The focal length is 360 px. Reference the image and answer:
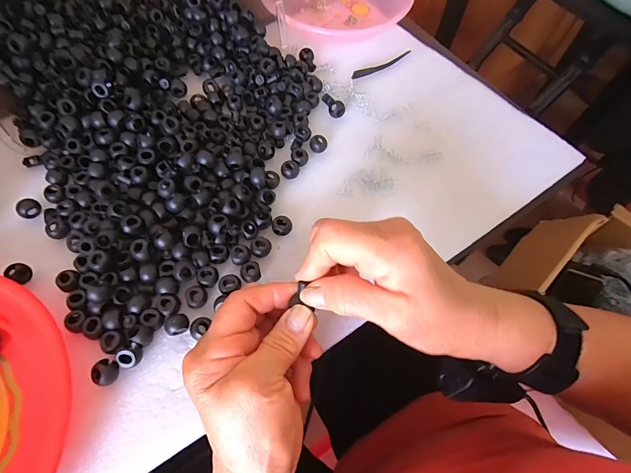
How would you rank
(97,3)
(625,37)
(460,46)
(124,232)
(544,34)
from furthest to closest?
(544,34), (460,46), (625,37), (97,3), (124,232)

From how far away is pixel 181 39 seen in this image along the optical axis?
41.5 cm

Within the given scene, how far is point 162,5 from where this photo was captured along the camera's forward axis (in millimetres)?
422

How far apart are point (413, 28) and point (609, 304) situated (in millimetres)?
489

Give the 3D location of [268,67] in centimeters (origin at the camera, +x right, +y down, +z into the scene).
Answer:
(-5.1, -18.3, 39.1)

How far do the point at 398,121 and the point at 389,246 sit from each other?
0.783ft

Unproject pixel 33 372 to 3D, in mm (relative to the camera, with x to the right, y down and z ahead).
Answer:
(-201, 97, 258)

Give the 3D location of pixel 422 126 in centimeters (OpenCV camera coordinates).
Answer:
(11.5, -11.9, 39.0)

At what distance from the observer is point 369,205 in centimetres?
34.4

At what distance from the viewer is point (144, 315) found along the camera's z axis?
27.5 cm

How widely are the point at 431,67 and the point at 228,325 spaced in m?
0.38

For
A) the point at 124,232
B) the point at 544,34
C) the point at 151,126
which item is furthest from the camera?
the point at 544,34

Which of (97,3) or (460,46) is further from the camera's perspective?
(460,46)

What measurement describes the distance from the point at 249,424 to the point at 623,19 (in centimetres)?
69.6

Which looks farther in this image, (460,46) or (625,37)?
(460,46)

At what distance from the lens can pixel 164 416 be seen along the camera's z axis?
0.26 meters

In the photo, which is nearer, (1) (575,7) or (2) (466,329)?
(2) (466,329)

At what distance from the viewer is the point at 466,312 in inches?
8.30

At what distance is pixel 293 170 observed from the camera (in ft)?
1.15

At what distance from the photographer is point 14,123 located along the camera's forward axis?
1.125 feet

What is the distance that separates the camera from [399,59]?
17.18 inches

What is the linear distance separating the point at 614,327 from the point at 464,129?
9.02 inches

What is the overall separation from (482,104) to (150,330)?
1.308 feet
